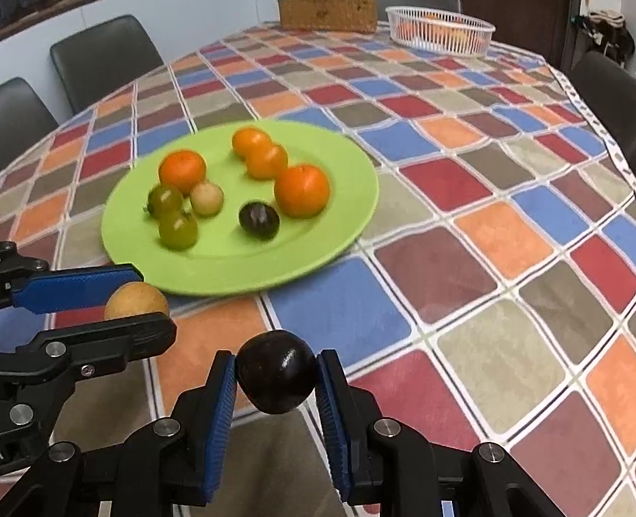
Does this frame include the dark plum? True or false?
True.
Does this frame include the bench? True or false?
False.
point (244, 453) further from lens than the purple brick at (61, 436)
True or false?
Purple brick not found.
